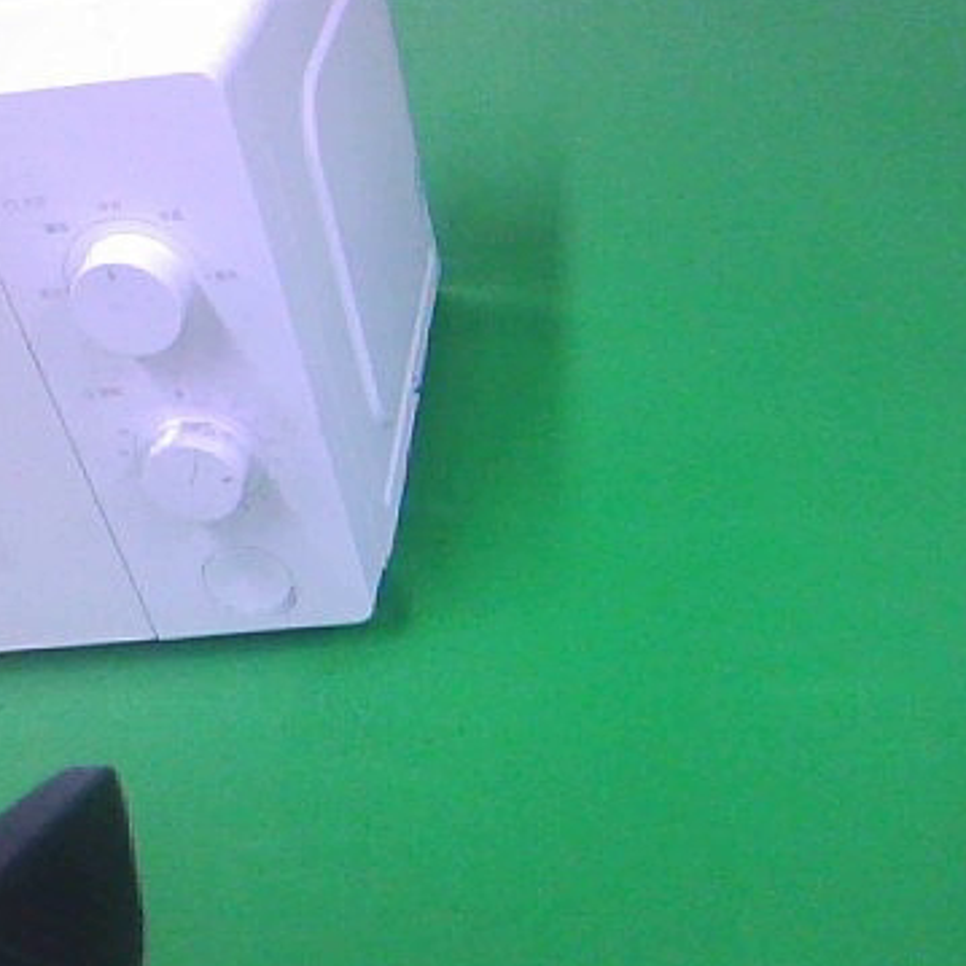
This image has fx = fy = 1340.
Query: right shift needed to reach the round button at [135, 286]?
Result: no
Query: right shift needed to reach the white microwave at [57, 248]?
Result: no
